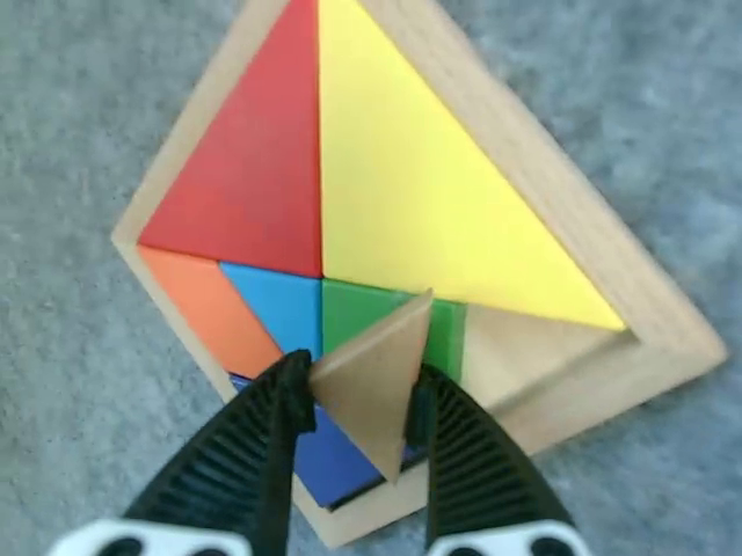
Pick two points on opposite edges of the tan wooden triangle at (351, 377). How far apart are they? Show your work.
Real span ≈ 2.3 cm
Edges: (311, 369), (411, 390)
Apparent span = √((411 − 311)² + (390 − 369)²) = 102 px
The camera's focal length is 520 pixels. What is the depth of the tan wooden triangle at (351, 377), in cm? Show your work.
Depth = focal length × real span ÷ apparent span = 520 × 2.3 ÷ 102 = 11.7 cm
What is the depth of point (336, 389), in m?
0.116
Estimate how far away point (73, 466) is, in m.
0.241
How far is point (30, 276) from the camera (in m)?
0.217
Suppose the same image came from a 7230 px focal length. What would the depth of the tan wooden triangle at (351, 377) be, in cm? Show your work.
Depth = focal length × real span ÷ apparent span = 7230 × 2.3 ÷ 102 = 163.0 cm
